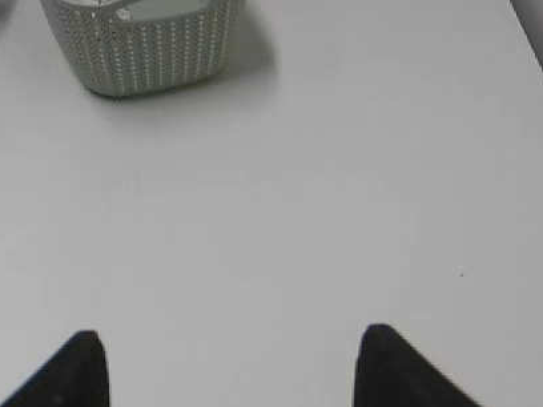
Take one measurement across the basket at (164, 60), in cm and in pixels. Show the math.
Real size ~ 13.3 cm
Edges: (48, 21), (236, 21)
Size in the image = 236 - 48 = 188 px
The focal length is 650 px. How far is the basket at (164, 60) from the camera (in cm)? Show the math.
Depth = focal length * real size / size in the image = 650 * 13.3 / 188 = 46.0 cm
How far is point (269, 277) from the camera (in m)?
0.403
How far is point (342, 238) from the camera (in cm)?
42.3
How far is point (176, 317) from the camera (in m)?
0.384
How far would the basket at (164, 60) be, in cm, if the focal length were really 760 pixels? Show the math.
Depth = focal length * real size / size in the image = 760 * 13.3 / 188 = 53.8 cm
